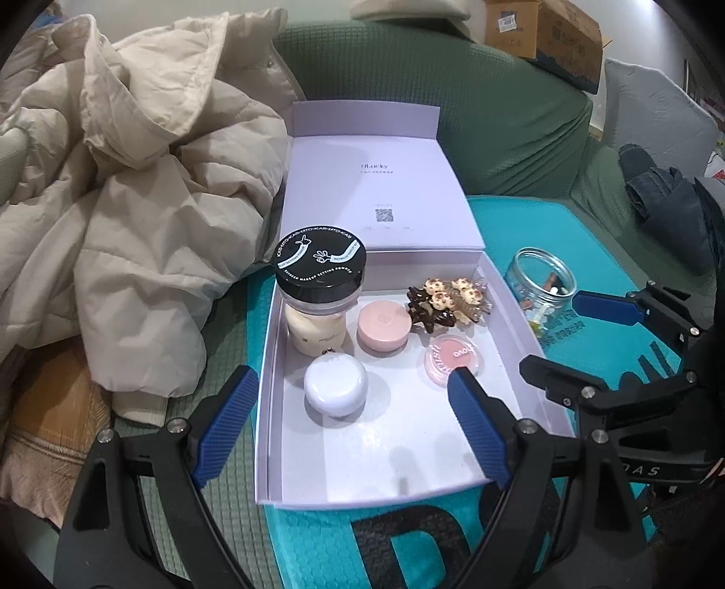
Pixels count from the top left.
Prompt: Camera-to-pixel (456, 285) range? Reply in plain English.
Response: The image puts pixel (456, 285) at a depth of 269 mm.

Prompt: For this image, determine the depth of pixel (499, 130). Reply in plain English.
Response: In this image, the depth of pixel (499, 130) is roughly 434 mm.

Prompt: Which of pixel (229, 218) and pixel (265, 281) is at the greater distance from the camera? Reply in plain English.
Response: Between pixel (265, 281) and pixel (229, 218), the one that lies farther from the camera is pixel (265, 281).

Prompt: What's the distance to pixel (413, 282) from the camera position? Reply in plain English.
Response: From the lens, pixel (413, 282) is about 306 mm away.

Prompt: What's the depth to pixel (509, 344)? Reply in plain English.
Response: Pixel (509, 344) sits 237 mm from the camera.

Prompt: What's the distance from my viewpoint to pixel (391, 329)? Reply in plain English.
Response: Pixel (391, 329) sits 249 mm from the camera.

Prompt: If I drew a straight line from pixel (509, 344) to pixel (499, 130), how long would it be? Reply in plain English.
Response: The real-world distance between pixel (509, 344) and pixel (499, 130) is approximately 445 mm.

